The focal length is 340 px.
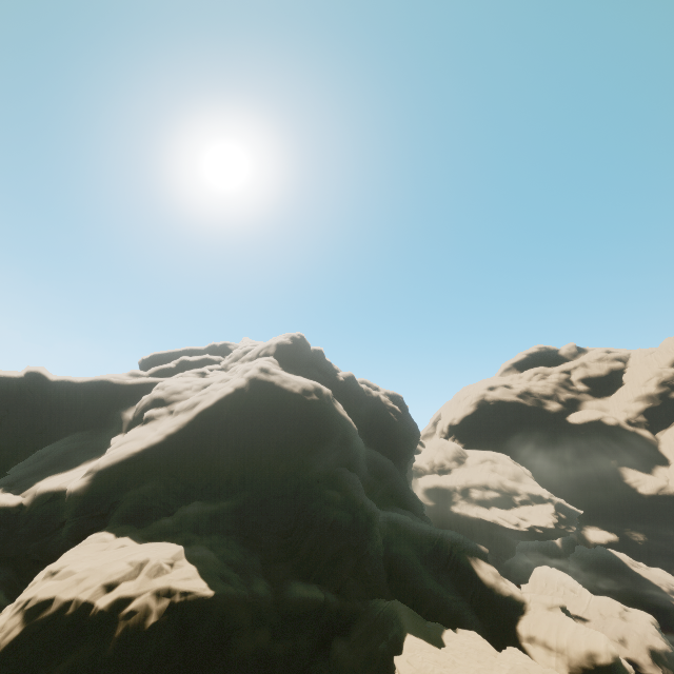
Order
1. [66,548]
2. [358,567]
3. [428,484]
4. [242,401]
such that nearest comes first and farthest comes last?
[66,548] → [358,567] → [242,401] → [428,484]

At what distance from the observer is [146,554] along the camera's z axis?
17234mm

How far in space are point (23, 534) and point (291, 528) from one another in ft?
57.8

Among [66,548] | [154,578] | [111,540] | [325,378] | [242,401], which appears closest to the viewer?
[154,578]

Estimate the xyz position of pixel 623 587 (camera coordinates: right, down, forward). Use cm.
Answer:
(4753, 4142, 5581)

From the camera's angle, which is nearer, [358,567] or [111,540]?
[111,540]

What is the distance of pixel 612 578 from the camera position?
5775 centimetres

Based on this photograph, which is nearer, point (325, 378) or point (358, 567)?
point (358, 567)

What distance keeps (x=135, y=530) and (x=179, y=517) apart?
8.83 ft

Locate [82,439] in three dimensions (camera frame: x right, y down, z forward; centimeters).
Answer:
(-2436, 984, 3228)

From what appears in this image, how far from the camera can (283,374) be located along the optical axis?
37.0 metres

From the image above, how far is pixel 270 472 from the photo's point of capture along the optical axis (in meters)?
29.3

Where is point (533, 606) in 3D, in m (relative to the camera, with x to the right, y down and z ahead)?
(17.48, 23.94, 29.98)

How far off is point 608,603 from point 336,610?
144ft

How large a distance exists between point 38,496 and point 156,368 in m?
22.0

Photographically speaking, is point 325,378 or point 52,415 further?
point 325,378

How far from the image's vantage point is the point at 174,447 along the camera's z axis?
27.4 metres

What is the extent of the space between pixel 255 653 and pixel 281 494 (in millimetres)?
11871

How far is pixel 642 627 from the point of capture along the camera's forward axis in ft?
130

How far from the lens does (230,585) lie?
18.5 m

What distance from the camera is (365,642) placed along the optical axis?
1923 cm

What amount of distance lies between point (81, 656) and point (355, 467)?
26948 millimetres

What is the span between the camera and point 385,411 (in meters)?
55.7
